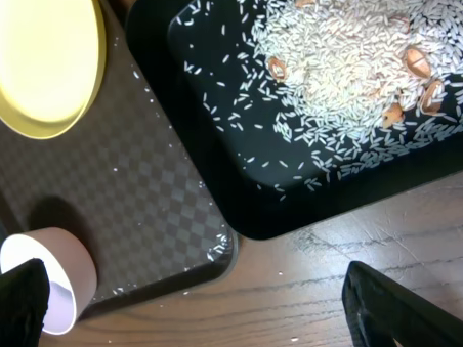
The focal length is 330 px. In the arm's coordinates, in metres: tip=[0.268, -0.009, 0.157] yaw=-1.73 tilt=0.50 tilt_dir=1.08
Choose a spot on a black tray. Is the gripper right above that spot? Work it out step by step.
Black tray: at (263, 216)
Where the gripper would land: (299, 161)
Error right in the picture ≈ -0.020 m
Error up in the picture ≈ -0.044 m
Picture right, in the arm's axes = (cos(yaw), sin(yaw)) = (cos(-1.73), sin(-1.73)) = (-0.159, -0.987)
Picture up, in the arm's axes = (-sin(yaw), cos(yaw)) = (0.987, -0.159)
Move = error right × picture right + error up × picture up = -0.020 × (-0.159, -0.987) + (-0.044) × (0.987, -0.159) = (-0.040, 0.027) m
New position = tip + move = (0.268, -0.009) + (-0.040, 0.027) = (0.228, 0.018) m
Distance to move = √((-0.040)² + 0.027²) = 0.048 m
Lined up (within 0.02 m)? 0.048 ≥ 0.02, so no
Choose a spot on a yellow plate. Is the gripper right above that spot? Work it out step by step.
Yellow plate: at (34, 24)
Where the gripper would land: (299, 161)
Error right in the picture ≈ -0.257 m
Error up in the picture ≈ 0.107 m
Picture right, in the arm's axes = (cos(yaw), sin(yaw)) = (cos(-1.73), sin(-1.73)) = (-0.159, -0.987)
Picture up, in the arm's axes = (-sin(yaw), cos(yaw)) = (0.987, -0.159)
Move = error right × picture right + error up × picture up = -0.257 × (-0.159, -0.987) + 0.107 × (0.987, -0.159) = (0.146, 0.237) m
New position = tip + move = (0.268, -0.009) + (0.146, 0.237) = (0.414, 0.228) m
Distance to move = √(0.146² + 0.237²) = 0.278 m
Lined up (within 0.02 m)? 0.278 ≥ 0.02, so no
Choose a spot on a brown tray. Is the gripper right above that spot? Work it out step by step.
Brown tray: at (102, 182)
Where the gripper would land: (299, 161)
Error right in the picture ≈ -0.187 m
Error up in the picture ≈ -0.045 m
Picture right, in the arm's axes = (cos(yaw), sin(yaw)) = (cos(-1.73), sin(-1.73)) = (-0.159, -0.987)
Picture up, in the arm's axes = (-sin(yaw), cos(yaw)) = (0.987, -0.159)
Move = error right × picture right + error up × picture up = -0.187 × (-0.159, -0.987) + (-0.045) × (0.987, -0.159) = (-0.015, 0.192) m
New position = tip + move = (0.268, -0.009) + (-0.015, 0.192) = (0.253, 0.183) m
Distance to move = √((-0.015)² + 0.192²) = 0.193 m
Lined up (within 0.02 m)? 0.193 ≥ 0.02, so no
